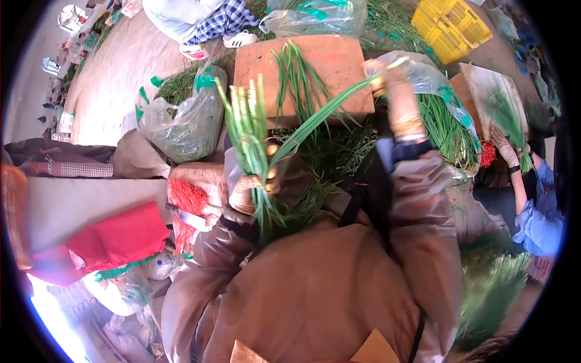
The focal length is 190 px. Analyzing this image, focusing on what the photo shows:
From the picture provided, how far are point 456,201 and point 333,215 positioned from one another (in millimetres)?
962

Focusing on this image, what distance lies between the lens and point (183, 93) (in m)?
0.804

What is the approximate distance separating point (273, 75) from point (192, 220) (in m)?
0.746

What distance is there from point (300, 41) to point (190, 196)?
816mm

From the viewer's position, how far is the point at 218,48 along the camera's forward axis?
3.305 ft

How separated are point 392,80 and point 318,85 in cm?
35.5

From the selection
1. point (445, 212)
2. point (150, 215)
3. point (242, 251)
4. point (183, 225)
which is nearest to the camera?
point (445, 212)

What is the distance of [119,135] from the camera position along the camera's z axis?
45.18 inches

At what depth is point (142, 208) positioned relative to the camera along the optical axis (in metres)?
0.680

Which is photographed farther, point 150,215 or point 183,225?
point 183,225

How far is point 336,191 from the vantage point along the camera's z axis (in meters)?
0.473

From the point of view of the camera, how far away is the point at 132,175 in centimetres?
81.1

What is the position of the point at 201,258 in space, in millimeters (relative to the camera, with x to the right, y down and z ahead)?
(-171, 179, 321)

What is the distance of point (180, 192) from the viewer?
76.5 cm

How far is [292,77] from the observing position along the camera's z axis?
23.74 inches

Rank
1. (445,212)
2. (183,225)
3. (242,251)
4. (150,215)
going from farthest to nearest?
(183,225)
(150,215)
(242,251)
(445,212)

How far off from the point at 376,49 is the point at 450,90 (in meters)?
0.567

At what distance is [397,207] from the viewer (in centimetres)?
28.1

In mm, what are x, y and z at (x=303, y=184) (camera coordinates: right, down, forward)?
(48, 37, 498)

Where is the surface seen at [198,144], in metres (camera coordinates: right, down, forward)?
(-0.446, -0.137, 0.867)

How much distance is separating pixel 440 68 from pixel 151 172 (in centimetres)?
200.3

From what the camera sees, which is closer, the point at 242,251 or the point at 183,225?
the point at 242,251

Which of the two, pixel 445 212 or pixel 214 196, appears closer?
pixel 445 212
